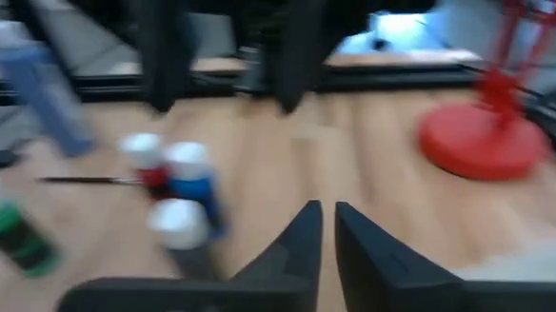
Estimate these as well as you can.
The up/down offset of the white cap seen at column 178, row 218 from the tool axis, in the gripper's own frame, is 0.040 m down.
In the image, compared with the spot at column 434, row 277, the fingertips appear higher.
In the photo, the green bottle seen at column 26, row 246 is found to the left of the gripper.
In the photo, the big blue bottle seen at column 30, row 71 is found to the left of the gripper.
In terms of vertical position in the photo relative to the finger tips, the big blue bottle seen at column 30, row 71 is further up.
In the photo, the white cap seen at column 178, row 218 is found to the left of the gripper.
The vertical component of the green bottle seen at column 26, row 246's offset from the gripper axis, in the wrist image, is 0.095 m down.
